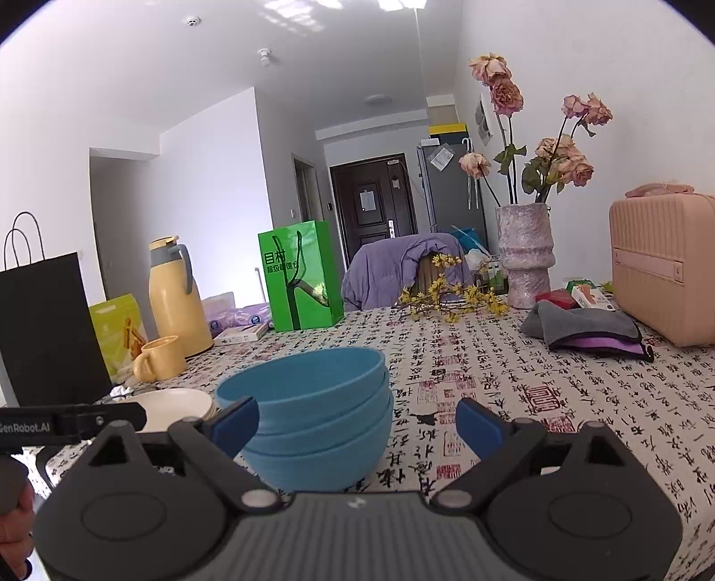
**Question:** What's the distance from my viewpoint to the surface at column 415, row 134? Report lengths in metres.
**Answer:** Somewhere near 4.419 m.

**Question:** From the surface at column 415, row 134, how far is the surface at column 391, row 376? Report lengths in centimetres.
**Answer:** Estimated: 497.2 cm.

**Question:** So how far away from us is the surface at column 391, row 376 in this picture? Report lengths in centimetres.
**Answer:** 49.8 cm, roughly.

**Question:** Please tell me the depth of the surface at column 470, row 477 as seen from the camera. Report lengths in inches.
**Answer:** Close to 2.5 in.

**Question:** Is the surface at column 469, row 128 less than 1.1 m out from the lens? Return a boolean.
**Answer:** False

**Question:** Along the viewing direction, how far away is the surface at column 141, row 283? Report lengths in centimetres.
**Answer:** 352.4 cm, roughly.

